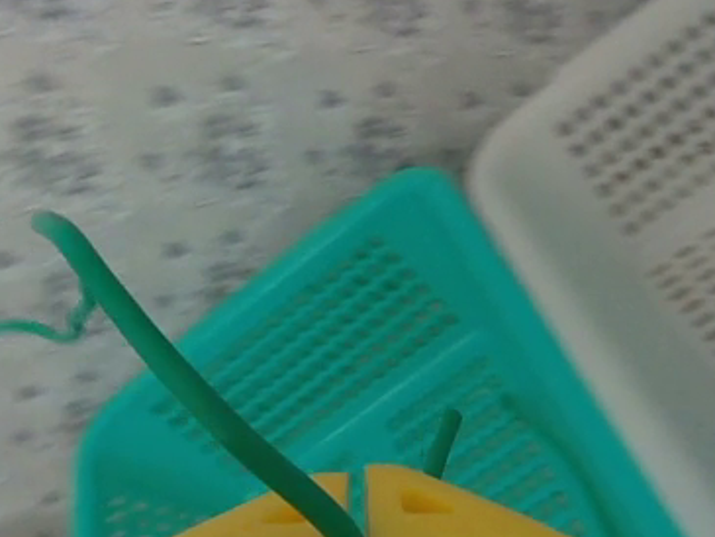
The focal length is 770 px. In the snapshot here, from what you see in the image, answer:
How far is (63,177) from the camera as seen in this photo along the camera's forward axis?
36.5cm

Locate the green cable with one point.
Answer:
(190,387)

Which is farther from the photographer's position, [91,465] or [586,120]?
[91,465]

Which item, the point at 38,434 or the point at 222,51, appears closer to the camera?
the point at 222,51

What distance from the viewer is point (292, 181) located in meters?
0.416

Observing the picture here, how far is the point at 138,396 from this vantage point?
432 mm

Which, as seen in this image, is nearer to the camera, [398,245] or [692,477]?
[692,477]

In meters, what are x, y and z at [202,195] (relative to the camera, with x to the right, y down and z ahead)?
(-0.081, -0.039, 0.399)

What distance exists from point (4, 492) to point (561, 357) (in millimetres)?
345

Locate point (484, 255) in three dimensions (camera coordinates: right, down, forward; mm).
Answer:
(55, -6, 332)

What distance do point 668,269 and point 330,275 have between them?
0.570 feet

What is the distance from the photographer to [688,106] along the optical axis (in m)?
0.367

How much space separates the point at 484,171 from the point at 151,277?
0.187 meters

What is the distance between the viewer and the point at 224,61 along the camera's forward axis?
0.365 m

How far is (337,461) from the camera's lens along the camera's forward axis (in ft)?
1.492

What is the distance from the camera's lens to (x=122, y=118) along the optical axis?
1.184 ft

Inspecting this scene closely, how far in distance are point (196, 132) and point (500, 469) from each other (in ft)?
0.746

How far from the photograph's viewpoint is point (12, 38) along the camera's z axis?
0.323 m
